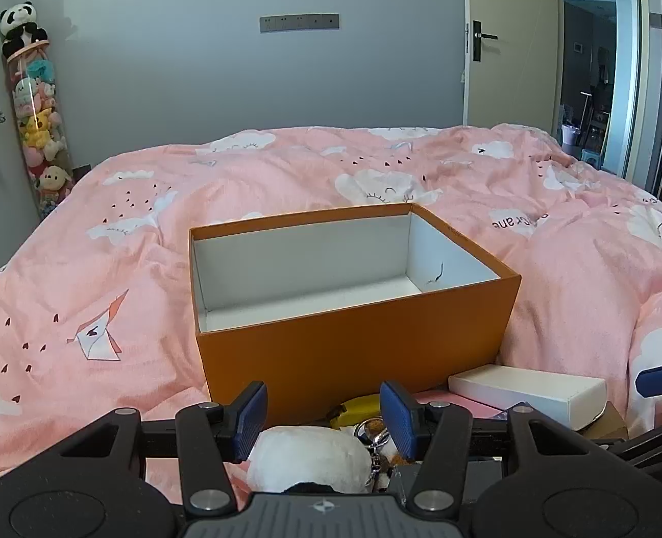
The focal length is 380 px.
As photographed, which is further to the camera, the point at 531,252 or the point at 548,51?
the point at 548,51

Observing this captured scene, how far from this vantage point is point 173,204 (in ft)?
2.033

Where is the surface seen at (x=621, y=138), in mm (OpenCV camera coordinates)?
(2514, -1190, 2435)

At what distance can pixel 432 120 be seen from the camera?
209.1cm

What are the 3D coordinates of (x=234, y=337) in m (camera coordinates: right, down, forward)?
(-0.067, 0.046, 0.252)

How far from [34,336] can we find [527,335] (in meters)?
0.623

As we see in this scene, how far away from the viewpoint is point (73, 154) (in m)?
1.747

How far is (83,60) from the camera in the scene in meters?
1.505

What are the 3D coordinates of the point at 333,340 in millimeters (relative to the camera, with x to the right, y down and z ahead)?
(2, 54, 281)

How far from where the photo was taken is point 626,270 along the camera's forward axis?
0.325m

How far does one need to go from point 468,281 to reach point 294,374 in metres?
0.233

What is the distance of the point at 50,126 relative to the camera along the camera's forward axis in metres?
1.509

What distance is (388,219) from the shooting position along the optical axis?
19.67 inches

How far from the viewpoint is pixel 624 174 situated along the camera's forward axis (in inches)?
93.37

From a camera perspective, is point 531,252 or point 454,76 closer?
point 531,252

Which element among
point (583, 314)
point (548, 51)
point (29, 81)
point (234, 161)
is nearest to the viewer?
point (583, 314)

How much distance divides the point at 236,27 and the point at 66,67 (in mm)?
972

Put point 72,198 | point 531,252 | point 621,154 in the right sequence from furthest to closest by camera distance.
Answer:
point 621,154 → point 72,198 → point 531,252

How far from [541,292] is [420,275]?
0.185 m

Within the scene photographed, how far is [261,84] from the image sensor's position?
1.844 m

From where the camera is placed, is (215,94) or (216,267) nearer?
(216,267)

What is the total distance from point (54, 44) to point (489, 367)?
2.391m

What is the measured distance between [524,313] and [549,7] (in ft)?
8.218
